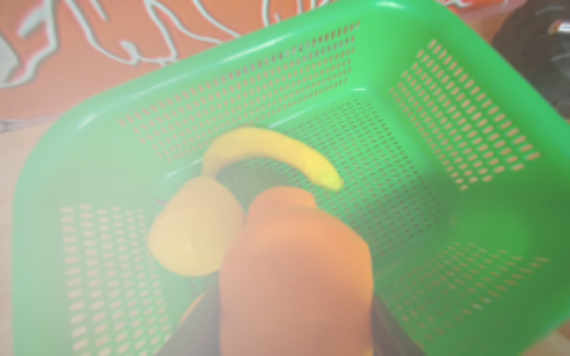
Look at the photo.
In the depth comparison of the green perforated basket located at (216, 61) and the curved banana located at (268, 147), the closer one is the green perforated basket.
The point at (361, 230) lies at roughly 21.3 centimetres from the camera.
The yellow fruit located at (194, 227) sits 14.9 centimetres from the camera.
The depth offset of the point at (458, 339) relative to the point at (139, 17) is -11.1 centimetres.
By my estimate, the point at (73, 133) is 15.7 centimetres from the camera.
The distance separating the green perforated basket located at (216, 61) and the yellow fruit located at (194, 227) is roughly 13.1 centimetres.
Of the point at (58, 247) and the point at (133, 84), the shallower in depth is the point at (58, 247).
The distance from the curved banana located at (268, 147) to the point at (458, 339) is 19.1 centimetres.
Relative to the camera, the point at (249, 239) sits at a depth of 8.0 centimetres.
